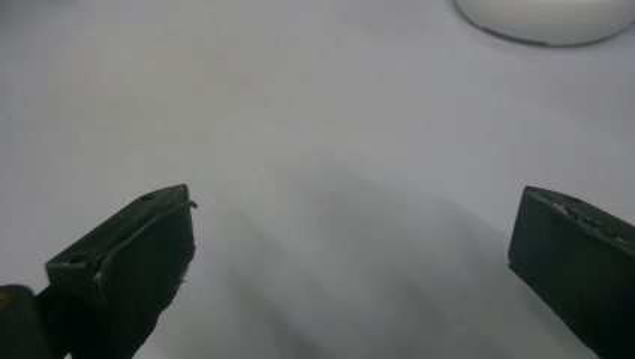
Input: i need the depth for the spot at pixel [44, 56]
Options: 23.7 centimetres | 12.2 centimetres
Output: 23.7 centimetres
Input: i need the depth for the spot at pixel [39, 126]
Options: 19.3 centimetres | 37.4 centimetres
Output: 19.3 centimetres
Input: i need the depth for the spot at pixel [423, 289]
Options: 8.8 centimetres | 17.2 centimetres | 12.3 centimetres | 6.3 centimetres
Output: 12.3 centimetres
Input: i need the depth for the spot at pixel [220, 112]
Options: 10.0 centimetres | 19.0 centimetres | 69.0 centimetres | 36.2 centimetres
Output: 19.0 centimetres
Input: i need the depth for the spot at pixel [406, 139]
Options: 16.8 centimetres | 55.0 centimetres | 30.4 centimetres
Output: 16.8 centimetres
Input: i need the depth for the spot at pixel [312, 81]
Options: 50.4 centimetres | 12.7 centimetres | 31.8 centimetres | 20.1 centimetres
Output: 20.1 centimetres
